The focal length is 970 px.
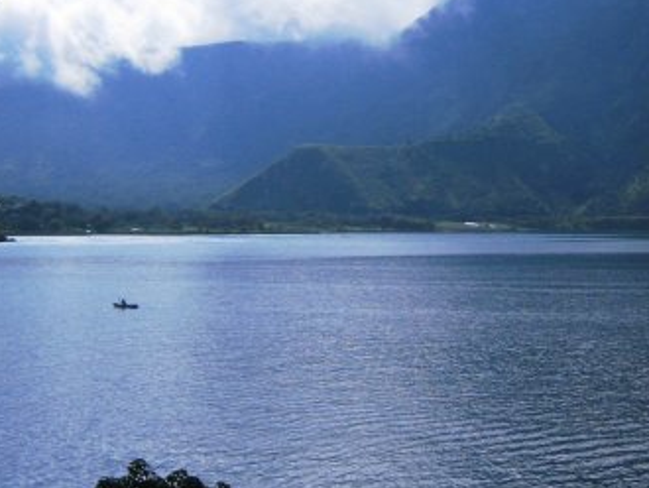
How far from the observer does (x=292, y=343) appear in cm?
7741

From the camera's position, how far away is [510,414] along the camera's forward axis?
157ft

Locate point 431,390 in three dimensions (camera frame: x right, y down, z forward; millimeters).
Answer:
(6122, 8300, 54956)

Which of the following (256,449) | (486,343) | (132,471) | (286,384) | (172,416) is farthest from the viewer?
(486,343)

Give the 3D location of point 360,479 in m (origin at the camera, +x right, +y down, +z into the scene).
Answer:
(1.38, 8.57, 35.79)

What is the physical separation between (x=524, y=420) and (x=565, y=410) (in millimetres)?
3210

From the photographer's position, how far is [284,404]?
169ft

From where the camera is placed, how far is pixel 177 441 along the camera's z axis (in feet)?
140

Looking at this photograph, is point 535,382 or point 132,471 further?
point 535,382

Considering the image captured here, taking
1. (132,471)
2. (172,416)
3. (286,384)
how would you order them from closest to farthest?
(132,471) → (172,416) → (286,384)

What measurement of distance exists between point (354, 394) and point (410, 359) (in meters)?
13.8

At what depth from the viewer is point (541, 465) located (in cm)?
3742

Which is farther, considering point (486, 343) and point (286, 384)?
point (486, 343)

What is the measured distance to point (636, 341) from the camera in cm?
7327

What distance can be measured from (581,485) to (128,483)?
22.2 meters

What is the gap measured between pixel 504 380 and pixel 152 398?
20496 millimetres

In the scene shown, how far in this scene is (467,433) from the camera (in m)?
43.6

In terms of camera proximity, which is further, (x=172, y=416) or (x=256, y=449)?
(x=172, y=416)

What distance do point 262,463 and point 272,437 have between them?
480 centimetres

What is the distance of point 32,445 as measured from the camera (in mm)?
42332

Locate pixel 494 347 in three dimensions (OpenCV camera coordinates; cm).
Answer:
(1291, 782, 7275)

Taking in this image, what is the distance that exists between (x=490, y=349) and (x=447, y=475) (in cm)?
3629

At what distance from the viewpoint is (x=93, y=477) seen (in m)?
36.8
